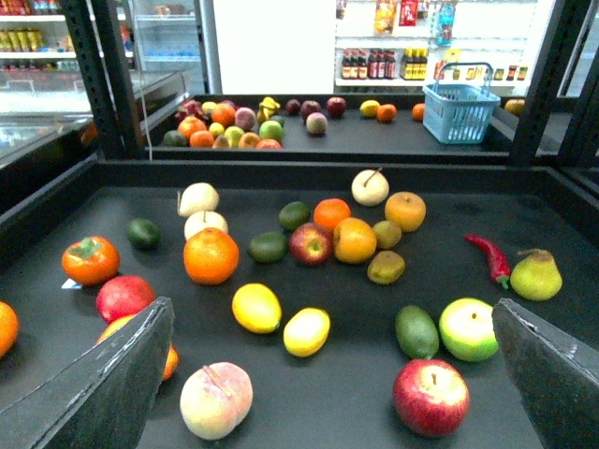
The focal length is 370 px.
Prompt: In the horizontal range covered by the pear at 535,275 and the lemon at 308,331, is the lemon at 308,331 at the right or left end?
Response: left

Prompt: Viewed from the camera, which direction does the lemon at 308,331 move if it trades places with the red chili at 491,254: left or right?
Response: right

Prompt: Swinging the camera left or right would put the red chili at 491,254 farther from the centre of view. Which is it?
Response: left

Prompt: If you spun the picture half a turn, which of the red chili at 491,254 or the lemon at 308,331 would sit higher in the frame?
Response: the lemon

